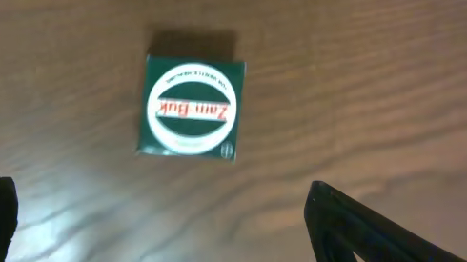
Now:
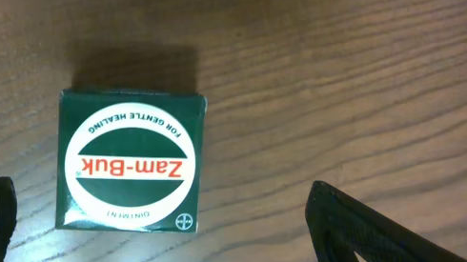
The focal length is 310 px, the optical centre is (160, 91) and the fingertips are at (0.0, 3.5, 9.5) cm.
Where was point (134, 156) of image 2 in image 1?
[195, 101]
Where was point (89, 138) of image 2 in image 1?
[165, 87]
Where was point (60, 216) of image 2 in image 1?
[141, 143]
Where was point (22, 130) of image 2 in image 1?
[108, 85]
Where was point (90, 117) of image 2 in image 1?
[167, 72]
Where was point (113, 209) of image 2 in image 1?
[179, 139]
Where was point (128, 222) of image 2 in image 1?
[188, 149]
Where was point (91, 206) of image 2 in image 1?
[164, 136]
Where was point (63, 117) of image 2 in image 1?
[148, 72]
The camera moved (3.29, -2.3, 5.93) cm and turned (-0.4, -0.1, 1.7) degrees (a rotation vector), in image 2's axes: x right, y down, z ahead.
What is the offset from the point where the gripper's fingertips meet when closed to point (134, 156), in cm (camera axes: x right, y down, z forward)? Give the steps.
Match in image 1: (195, 101)
Lens distortion: small
Corrected for the turn = (195, 101) rotated by (0.4, 0.1, -1.7) degrees = (196, 98)
Disparity in x = 196 - 134 = 62 px
Pixels from centre = 196 - 160 = 36 px
Depth = (focal length × move right - pixels from centre × move ahead) / disparity = (310 × 3.29 - 36 × 5.93) / 62 = (1019.9 - 213.48) / 62 = 806.42 / 62 = 13.0 cm
Right of the camera = (x - centre x) × depth / focal length = (134 - 160) × 13.0 / 310 = -1.1 cm
Down from the camera = (y - centre y) × depth / focal length = (156 - 91) × 13.0 / 310 = 2.7 cm
From the fingertips = (right, down, depth) - fingertips = (-1.1, 2.7, 13.0) - (0.0, 3.5, 9.5) = (-1.1, -0.8, 3.5) cm
Between the fingers? no
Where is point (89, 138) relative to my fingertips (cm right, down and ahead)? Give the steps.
Match in image 1: (165, 87)
Lens distortion: small
Corrected for the turn = (165, 87) rotated by (0.4, 0.1, -1.7) degrees = (165, 85)
Disparity in x = 165 - 89 = 76 px
Pixels from centre = 165 - 160 = 5 px
Depth = (focal length × move right - pixels from centre × move ahead) / disparity = (310 × 3.29 - 5 × 5.93) / 76 = (1019.9 - 29.65) / 76 = 990.25 / 76 = 13.0 cm
Right of the camera = (x - centre x) × depth / focal length = (89 - 160) × 13.0 / 310 = -3.0 cm
Down from the camera = (y - centre y) × depth / focal length = (138 - 91) × 13.0 / 310 = 2.0 cm
From the fingertips = (right, down, depth) - fingertips = (-3.0, 2.0, 13.0) - (0.0, 3.5, 9.5) = (-3.0, -1.5, 3.5) cm
Between the fingers? no
